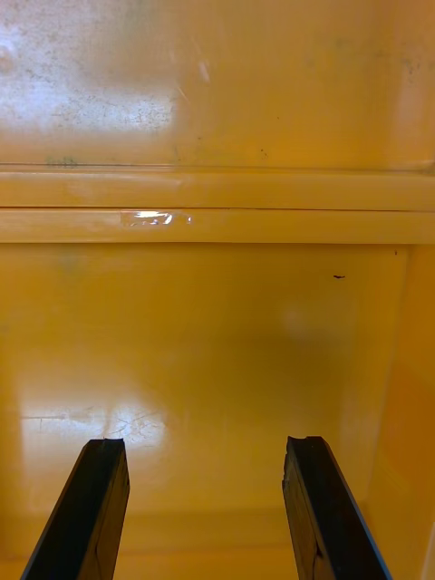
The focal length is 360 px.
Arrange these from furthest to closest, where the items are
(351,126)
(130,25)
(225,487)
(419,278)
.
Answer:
(225,487) > (419,278) > (351,126) > (130,25)

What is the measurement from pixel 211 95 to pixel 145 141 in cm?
4.6

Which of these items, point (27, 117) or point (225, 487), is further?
point (225, 487)

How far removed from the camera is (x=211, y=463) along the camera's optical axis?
27.2 centimetres

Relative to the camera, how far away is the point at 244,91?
204 mm

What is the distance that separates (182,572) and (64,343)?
218 mm

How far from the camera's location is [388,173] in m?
0.220

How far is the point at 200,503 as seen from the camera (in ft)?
0.923

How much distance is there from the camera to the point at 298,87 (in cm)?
20.5

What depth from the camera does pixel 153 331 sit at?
240 millimetres

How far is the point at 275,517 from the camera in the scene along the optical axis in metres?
0.290

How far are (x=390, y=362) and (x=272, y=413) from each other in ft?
0.309

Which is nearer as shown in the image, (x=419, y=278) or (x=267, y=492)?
(x=419, y=278)

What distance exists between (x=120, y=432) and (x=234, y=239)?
0.174 metres

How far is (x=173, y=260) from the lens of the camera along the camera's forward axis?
8.96 inches

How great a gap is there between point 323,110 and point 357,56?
0.034 m

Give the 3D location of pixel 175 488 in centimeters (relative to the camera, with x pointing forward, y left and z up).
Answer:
(27.6, 2.6, -16.2)

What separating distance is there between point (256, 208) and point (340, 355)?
0.140m

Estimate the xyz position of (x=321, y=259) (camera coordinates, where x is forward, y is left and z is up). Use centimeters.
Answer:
(23.4, -7.4, 1.4)

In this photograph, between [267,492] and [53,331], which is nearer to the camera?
[53,331]

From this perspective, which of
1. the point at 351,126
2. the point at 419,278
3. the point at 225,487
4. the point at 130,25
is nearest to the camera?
the point at 130,25

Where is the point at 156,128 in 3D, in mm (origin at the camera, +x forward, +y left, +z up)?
(206, 31, 89)

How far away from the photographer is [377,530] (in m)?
0.285
